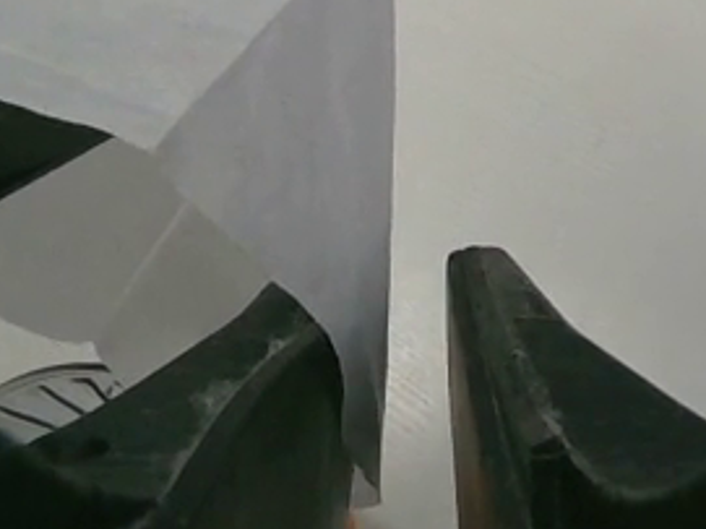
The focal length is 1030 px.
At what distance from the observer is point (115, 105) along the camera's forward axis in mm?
122

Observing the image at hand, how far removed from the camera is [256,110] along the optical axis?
12.4 centimetres

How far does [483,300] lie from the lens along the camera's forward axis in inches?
4.44

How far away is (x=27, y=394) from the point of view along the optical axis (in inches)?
12.07

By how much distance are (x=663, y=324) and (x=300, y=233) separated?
38.2 centimetres

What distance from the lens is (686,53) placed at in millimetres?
503

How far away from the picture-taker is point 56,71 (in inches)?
4.85

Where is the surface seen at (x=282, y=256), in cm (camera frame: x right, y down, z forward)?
(-0.8, -0.1, 12.3)

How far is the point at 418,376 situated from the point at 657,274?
0.123m

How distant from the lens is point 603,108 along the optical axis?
50.4 centimetres

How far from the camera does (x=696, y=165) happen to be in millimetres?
489

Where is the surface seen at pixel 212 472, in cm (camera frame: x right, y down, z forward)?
(-0.9, 1.3, 6.8)

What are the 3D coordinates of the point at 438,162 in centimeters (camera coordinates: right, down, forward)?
(4.3, -5.1, 51.1)

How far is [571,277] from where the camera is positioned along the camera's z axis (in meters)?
0.487
